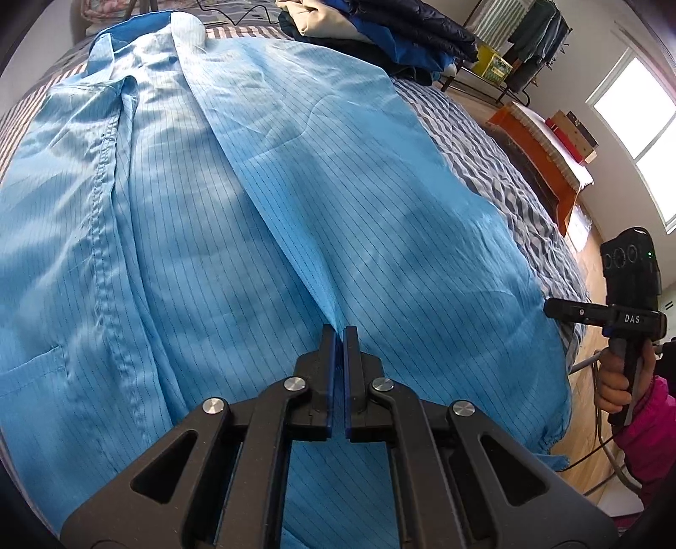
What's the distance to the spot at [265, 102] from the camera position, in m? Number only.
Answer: 0.198
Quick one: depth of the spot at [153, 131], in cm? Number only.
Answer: 14.3
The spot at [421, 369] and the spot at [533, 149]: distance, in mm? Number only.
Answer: 1751
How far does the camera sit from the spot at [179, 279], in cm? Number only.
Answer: 11.5
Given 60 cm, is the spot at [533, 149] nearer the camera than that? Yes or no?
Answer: No
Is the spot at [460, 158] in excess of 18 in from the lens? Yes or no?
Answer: No
